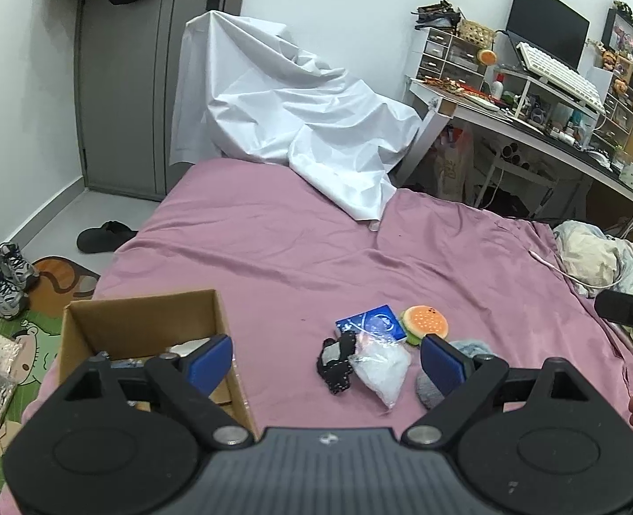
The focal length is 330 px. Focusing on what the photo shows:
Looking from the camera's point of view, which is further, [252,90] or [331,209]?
[252,90]

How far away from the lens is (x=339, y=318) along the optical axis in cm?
42.0

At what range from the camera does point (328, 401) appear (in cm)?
33.1

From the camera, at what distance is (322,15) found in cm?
91.0

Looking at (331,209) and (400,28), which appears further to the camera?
(400,28)

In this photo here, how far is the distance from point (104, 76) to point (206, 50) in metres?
0.818

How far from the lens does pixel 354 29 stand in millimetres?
933

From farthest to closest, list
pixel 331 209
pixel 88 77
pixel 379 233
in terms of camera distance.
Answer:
pixel 88 77, pixel 331 209, pixel 379 233

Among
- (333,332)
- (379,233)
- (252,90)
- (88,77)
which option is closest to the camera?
(333,332)

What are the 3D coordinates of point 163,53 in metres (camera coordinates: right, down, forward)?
(-0.604, -0.792, 1.015)

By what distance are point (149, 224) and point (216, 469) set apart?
534mm

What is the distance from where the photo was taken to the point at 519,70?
2.545ft

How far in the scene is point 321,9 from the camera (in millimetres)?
897

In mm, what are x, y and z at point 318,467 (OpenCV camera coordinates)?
(0, 37, 50)

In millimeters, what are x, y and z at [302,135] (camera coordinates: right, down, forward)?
(-35, -296, 770)

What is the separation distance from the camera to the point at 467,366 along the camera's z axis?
3.82 inches

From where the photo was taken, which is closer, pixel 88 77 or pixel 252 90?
pixel 252 90

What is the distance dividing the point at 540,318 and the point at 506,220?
33.9 cm

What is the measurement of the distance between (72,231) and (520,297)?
155.9cm

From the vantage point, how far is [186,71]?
706mm

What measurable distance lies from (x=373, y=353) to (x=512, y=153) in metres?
1.021

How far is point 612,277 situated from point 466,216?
0.395 m

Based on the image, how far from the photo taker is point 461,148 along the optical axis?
99.4 centimetres
